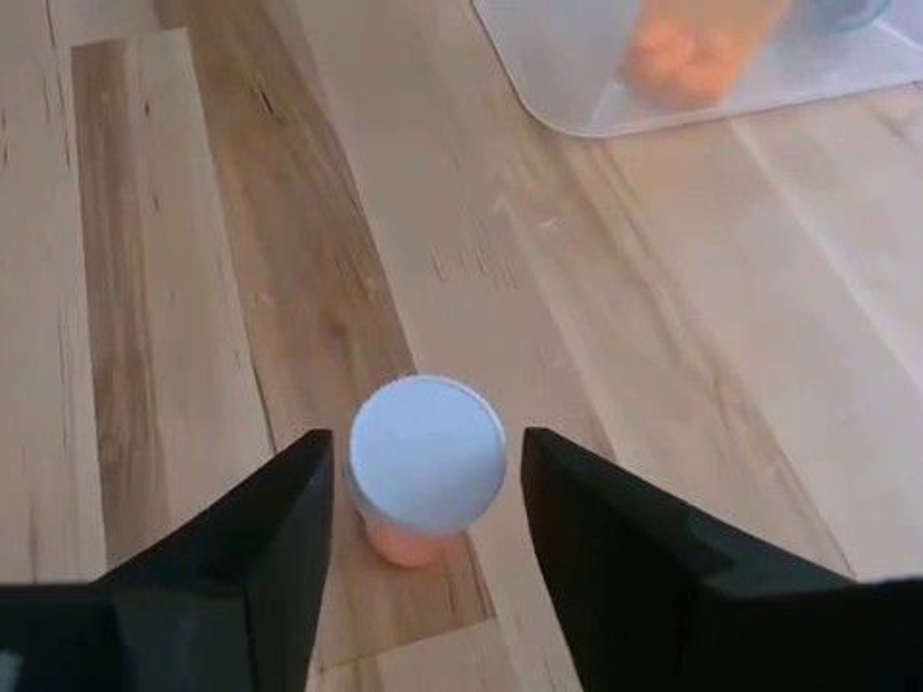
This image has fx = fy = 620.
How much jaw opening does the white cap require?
2.5 centimetres.
